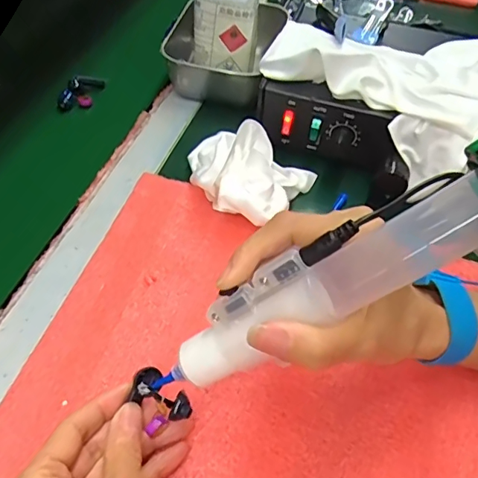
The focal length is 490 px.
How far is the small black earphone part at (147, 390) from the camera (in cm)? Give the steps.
Edges: (132, 384), (192, 409)
Physical size ≈ 3.3 cm
Apparent size = √((192 - 132)² + (409 - 384)²) = 65 px
Depth = focal length · physical size / apparent size = 490 · 3.3 / 65 = 24.9 cm
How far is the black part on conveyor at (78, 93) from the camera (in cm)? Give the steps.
Edges: (90, 76), (64, 112)
Physical size ≈ 4.1 cm
Apparent size = √((90 - 64)² + (112 - 76)²) = 44 px
Depth = focal length · physical size / apparent size = 490 · 4.1 / 44 = 45.7 cm
